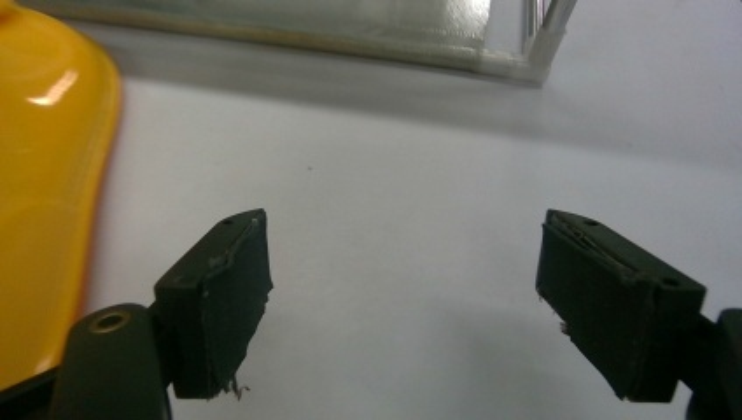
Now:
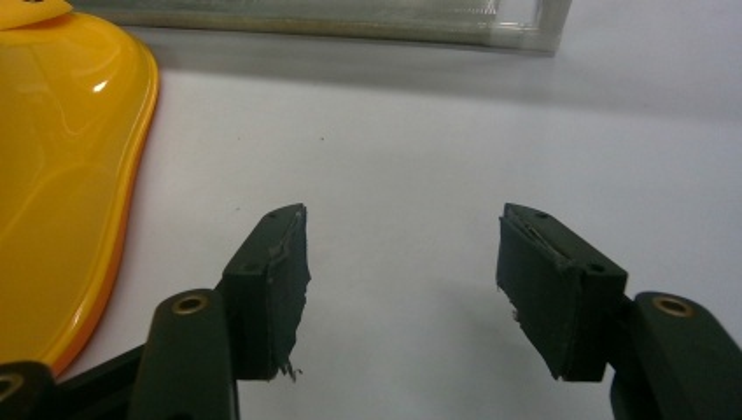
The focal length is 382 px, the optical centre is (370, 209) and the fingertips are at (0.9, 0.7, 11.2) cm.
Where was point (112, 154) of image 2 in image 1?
[70, 178]
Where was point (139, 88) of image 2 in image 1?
[97, 97]
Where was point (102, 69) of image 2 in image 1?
[56, 76]
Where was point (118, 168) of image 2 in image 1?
[75, 197]
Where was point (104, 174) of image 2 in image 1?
[61, 202]
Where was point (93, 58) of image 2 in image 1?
[43, 63]
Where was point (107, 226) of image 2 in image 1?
[69, 266]
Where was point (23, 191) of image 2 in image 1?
out of view
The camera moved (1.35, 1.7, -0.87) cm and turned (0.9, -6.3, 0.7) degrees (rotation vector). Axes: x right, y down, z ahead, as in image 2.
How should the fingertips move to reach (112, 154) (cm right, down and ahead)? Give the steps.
In image 1: (70, 178)
Lens distortion: small
Corrected for the turn = (70, 178) rotated by (-0.9, 6.3, -0.7) degrees = (133, 189)
Disparity in y = 189 − 154 = 35 px
Pixels from centre = 189 − 209 = -20 px
Depth = (focal length × move down − pixels from centre × move ahead) ÷ disparity = (382 × 1.7 − (-20) × (-0.87)) ÷ 35 = (649.4 − 17.4) ÷ 35 = 632 ÷ 35 = 18.1 cm
Right of the camera = (x − centre x) × depth ÷ focal length = (112 − 370) × 18.1 ÷ 382 = -12.2 cm
Down from the camera = (y − centre y) × depth ÷ focal length = (154 − 209) × 18.1 ÷ 382 = -2.6 cm
From the fingertips = (right, down, depth) − fingertips = (-12.2, -2.6, 18.1) − (0.9, 0.7, 11.2) = (-13.1, -3.3, 6.9) cm
Would the fingertips close on that exact spot? no
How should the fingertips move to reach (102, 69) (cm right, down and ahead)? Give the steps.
In image 1: (56, 76)
Lens distortion: small
Corrected for the turn = (56, 76) rotated by (-0.9, 6.3, -0.7) degrees = (121, 96)
Disparity in y = 96 − 69 = 27 px
Pixels from centre = 96 − 209 = -113 px
Depth = (focal length × move down − pixels from centre × move ahead) ÷ disparity = (382 × 1.7 − (-113) × (-0.87)) ÷ 27 = (649.4 − 98.31) ÷ 27 = 551.09 ÷ 27 = 20.4 cm
Right of the camera ≈ -14.5 cm
Down from the camera ≈ -7.6 cm
From the fingertips = (right, down, depth) − fingertips = (-14.5, -7.6, 20.4) − (0.9, 0.7, 11.2) = (-15.4, -8.3, 9.2) cm
Would the fingertips close on that exact spot? no
